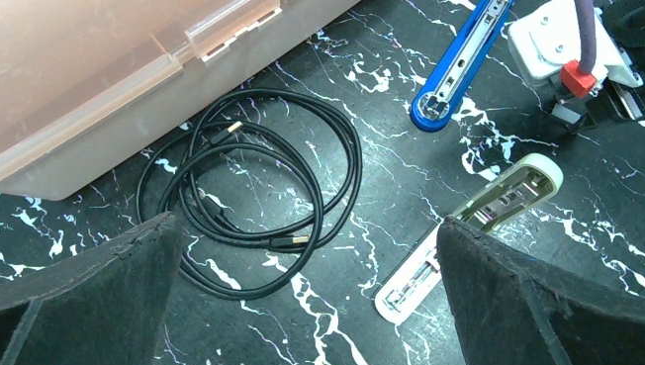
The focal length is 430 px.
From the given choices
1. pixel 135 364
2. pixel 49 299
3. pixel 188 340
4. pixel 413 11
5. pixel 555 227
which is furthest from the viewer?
pixel 413 11

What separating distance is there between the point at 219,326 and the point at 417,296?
0.16 metres

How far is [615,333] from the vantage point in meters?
0.06

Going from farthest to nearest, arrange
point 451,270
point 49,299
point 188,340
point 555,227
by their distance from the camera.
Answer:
point 555,227
point 188,340
point 451,270
point 49,299

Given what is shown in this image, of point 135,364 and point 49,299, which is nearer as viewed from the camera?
point 49,299

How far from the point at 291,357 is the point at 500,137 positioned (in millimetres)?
266

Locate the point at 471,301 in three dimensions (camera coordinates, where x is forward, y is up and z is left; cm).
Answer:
(12.0, -3.3, -4.1)

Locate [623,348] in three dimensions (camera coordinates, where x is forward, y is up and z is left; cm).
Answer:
(6.2, -2.4, -4.3)

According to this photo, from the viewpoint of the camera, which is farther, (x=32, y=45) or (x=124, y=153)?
(x=124, y=153)

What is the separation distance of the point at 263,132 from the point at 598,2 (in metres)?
0.37

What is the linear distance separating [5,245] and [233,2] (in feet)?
0.94

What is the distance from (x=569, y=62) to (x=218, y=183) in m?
0.28

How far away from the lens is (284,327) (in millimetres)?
349

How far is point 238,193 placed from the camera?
37.5 cm

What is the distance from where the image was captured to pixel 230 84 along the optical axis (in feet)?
1.23

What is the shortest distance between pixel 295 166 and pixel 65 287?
0.965ft

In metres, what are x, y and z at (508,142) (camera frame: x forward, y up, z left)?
(0.393, 0.036, -0.171)

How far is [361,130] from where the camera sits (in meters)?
0.39

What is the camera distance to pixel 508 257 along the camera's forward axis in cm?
10.4

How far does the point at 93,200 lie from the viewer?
1.214 ft

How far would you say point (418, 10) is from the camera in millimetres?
424

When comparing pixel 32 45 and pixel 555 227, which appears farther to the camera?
pixel 555 227

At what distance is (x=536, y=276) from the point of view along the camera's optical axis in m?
0.09
